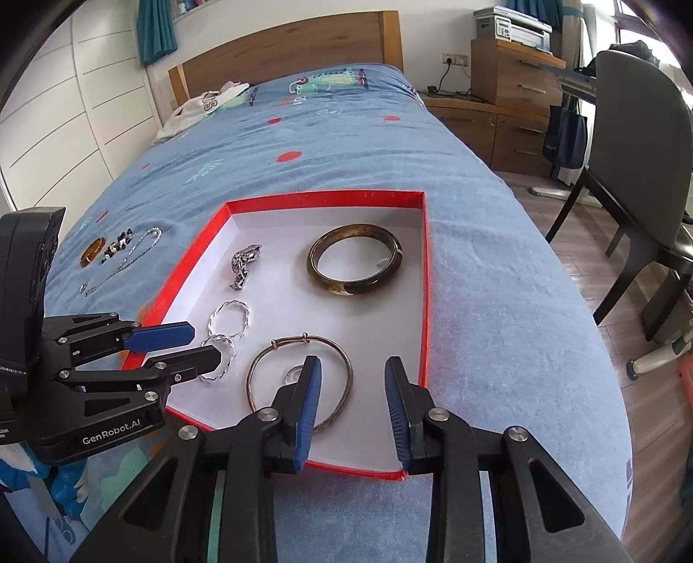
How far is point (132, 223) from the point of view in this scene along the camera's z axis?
1.146 feet

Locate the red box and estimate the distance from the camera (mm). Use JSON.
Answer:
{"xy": [427, 282], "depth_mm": 152}

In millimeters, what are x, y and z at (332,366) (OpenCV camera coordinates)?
(-13, 44, 164)

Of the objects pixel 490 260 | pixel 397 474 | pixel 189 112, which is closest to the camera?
pixel 397 474

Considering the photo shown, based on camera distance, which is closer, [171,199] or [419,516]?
[419,516]

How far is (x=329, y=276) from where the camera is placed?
0.21 meters

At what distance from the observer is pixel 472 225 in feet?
0.77

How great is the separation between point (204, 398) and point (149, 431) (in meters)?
0.08

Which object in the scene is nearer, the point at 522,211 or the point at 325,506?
the point at 325,506

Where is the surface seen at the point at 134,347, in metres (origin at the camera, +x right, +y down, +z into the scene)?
(-0.151, 0.036, 0.136)

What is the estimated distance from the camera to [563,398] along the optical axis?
0.12 metres

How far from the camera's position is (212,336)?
19.0cm

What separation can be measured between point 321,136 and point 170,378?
51.6 centimetres

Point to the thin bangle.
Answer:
(351, 374)

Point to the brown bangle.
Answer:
[353, 264]

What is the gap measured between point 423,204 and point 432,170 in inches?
6.15

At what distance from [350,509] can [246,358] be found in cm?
12.2

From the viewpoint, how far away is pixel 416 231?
224 millimetres

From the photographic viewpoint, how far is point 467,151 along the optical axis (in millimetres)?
410

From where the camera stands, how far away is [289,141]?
47.3 centimetres
